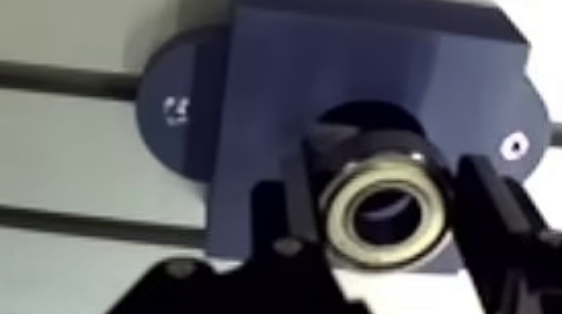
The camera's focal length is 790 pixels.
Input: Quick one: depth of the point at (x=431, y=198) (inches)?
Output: Looking through the camera, the point at (x=431, y=198) is about 6.9 inches away.
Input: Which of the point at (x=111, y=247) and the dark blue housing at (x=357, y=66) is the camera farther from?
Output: As for the point at (x=111, y=247) and the dark blue housing at (x=357, y=66), the farther away is the point at (x=111, y=247).
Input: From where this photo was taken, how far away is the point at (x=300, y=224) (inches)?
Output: Along the camera's viewing axis, the point at (x=300, y=224) is 5.8 inches out.
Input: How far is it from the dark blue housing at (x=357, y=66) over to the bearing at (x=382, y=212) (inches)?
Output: A string stretched from the dark blue housing at (x=357, y=66) to the bearing at (x=382, y=212) would measure 1.4 inches.
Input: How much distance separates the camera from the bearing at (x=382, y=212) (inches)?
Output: The bearing at (x=382, y=212) appears at a camera distance of 7.1 inches.
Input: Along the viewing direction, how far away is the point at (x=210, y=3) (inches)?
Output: Along the camera's viewing axis, the point at (x=210, y=3) is 8.1 inches out.
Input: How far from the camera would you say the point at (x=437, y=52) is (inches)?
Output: The depth of the point at (x=437, y=52) is 7.4 inches.
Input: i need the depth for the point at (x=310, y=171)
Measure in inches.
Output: The point at (x=310, y=171) has a depth from the camera of 6.9 inches.
